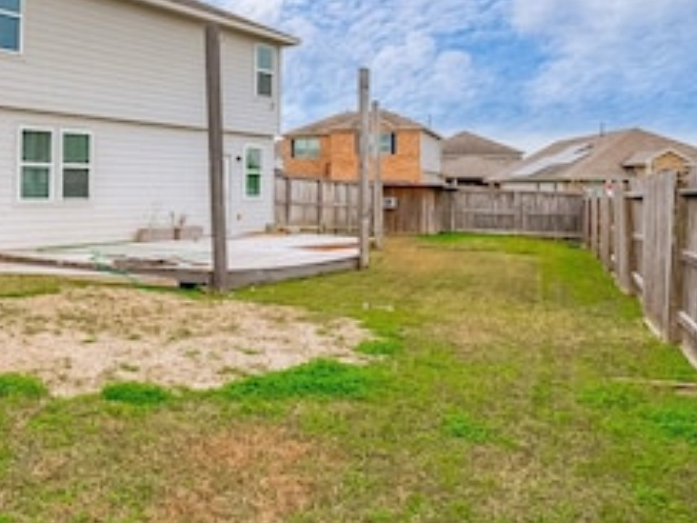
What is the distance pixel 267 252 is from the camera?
15114 mm

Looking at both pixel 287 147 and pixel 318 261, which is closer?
pixel 318 261

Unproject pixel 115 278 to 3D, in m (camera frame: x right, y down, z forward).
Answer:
(-3.72, 0.30, 11.53)

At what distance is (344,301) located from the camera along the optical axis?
10.8 metres

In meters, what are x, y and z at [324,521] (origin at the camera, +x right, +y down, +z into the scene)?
(-0.16, 1.18, 3.70)

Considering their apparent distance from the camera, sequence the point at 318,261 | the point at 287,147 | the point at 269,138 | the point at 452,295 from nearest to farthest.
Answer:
the point at 452,295 → the point at 318,261 → the point at 269,138 → the point at 287,147

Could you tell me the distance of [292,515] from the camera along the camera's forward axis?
372 cm

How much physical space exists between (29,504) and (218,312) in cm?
579

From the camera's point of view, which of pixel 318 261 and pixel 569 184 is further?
pixel 569 184

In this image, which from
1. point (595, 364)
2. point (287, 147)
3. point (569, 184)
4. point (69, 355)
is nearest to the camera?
point (69, 355)

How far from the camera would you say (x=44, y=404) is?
4919mm

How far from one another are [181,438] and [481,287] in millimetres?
9041

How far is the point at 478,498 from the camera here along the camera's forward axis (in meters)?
4.16

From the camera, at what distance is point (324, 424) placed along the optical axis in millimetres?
5116

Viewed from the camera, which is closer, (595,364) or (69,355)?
(69,355)

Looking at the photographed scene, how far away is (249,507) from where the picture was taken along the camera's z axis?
3.75m

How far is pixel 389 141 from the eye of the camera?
1722 inches

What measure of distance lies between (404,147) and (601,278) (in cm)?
2838

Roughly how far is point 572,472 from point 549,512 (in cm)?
67

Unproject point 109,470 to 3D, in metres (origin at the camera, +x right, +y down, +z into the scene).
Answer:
(-1.29, 1.12, 3.96)

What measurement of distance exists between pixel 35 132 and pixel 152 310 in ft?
22.1

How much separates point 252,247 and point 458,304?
6448 millimetres

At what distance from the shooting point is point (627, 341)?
358 inches
